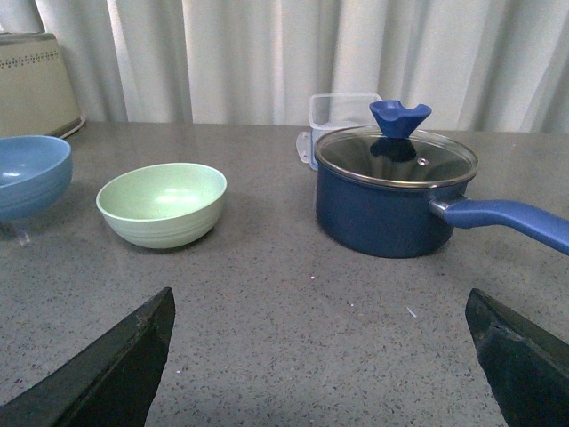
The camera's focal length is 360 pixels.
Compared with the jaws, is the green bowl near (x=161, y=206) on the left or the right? left
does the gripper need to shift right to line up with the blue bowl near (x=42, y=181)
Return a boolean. false
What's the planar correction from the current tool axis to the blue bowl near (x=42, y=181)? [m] left: 0.252m and down: 0.075m
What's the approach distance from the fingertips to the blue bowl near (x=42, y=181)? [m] approximately 0.245m
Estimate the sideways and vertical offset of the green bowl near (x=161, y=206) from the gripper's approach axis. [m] left: 0.163m and down: 0.139m
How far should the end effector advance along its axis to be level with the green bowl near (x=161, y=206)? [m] approximately 0.312m
